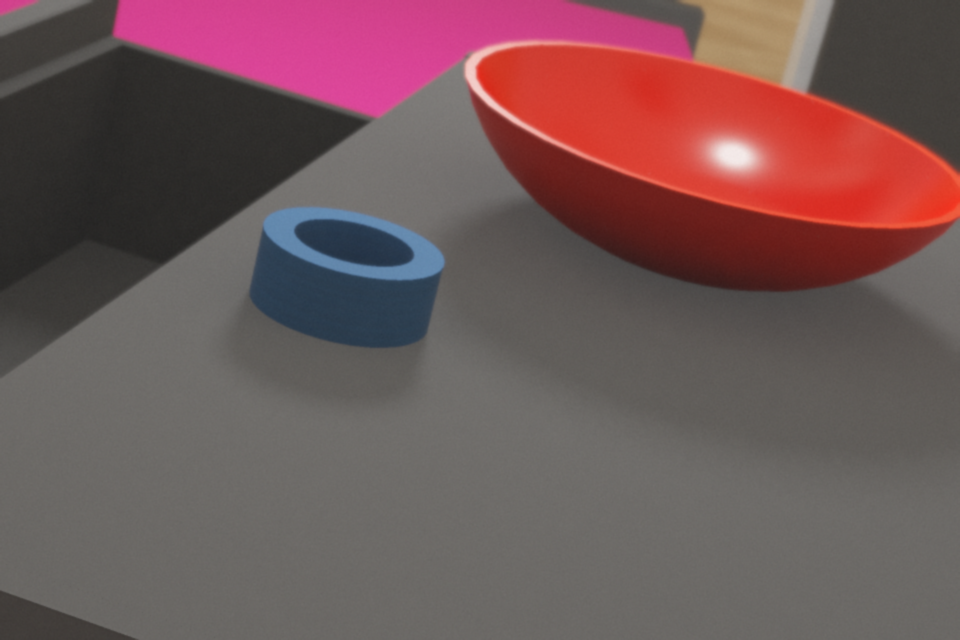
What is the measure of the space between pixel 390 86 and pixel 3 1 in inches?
11.53

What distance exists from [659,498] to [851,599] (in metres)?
0.053

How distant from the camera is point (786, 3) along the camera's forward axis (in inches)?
138.66

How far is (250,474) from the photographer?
50.0 cm

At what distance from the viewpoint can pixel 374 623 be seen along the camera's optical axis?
45.2 cm

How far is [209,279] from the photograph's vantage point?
23.68 inches

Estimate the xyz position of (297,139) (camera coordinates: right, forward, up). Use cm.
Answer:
(-7.1, 89.1, 7.0)

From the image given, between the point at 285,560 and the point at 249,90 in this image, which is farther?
the point at 249,90

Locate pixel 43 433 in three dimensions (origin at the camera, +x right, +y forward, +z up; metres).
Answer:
(-0.094, 0.495, -0.024)

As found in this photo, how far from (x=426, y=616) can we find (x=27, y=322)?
1.350 feet

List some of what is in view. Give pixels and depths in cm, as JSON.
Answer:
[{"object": "bowl", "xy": [709, 156], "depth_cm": 77.4}]

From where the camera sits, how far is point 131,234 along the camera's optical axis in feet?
3.022

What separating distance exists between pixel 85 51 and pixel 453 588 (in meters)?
0.458

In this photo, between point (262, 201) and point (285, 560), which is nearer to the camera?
point (285, 560)

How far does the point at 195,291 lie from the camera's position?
23.29 inches

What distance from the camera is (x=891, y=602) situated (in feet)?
1.694

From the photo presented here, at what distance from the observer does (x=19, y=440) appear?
1.605 ft

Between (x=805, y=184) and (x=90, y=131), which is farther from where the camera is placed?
(x=90, y=131)
